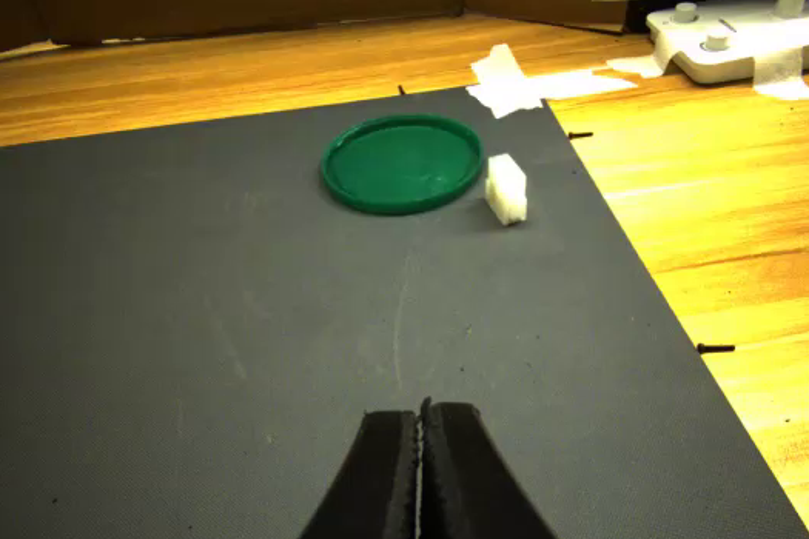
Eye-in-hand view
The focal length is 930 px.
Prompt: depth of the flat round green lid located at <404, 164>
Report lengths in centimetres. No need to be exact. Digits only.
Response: 43

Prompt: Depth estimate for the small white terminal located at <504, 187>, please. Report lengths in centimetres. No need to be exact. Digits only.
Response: 38

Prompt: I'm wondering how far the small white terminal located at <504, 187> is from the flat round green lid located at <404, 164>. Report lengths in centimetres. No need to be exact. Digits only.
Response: 7

